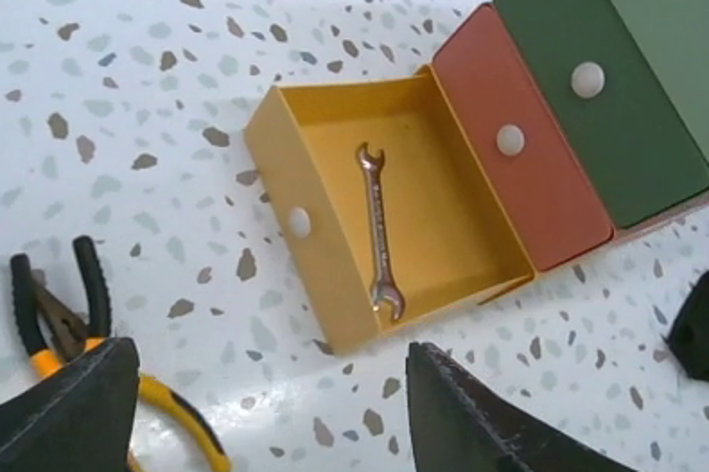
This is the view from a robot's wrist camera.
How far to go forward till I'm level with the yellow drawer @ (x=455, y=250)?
0.295 m
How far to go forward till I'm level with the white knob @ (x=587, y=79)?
0.278 m
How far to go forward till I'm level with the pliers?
0.148 m
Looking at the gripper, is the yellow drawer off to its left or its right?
right
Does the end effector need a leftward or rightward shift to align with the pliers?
left
